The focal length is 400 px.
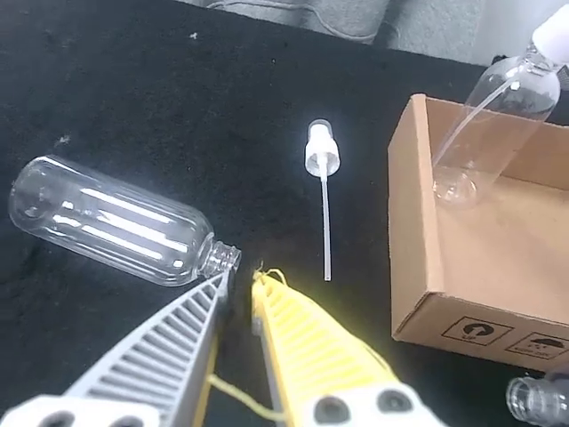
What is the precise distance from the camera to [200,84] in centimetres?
32.4

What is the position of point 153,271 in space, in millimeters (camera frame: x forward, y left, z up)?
(204, 61, -32)

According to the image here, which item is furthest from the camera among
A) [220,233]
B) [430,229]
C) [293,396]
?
[220,233]

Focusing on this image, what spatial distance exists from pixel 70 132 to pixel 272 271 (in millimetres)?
169

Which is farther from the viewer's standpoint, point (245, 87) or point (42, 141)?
point (245, 87)

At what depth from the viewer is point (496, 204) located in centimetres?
28.1

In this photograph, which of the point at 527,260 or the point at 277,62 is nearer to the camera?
the point at 527,260

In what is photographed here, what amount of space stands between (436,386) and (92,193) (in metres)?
0.20

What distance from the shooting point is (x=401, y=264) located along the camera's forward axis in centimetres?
21.5

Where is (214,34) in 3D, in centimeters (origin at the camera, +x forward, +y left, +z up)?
(37.3, 5.5, 16.0)

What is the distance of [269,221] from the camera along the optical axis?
0.811 feet

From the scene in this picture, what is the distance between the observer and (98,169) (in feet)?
0.84

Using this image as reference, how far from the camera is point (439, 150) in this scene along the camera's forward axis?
27.7 cm

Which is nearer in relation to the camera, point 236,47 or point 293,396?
point 293,396

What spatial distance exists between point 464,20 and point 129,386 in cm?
57.3

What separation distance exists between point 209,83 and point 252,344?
0.707 ft

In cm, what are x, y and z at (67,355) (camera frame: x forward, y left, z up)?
(18.7, 9.5, -6.8)

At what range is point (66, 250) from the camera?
0.718 ft

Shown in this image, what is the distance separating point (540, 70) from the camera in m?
0.21

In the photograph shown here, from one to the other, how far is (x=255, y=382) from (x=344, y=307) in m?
0.06

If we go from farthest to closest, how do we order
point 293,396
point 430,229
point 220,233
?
point 220,233
point 430,229
point 293,396

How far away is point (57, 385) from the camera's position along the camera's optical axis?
0.18 metres

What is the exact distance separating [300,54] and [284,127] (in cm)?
10.5
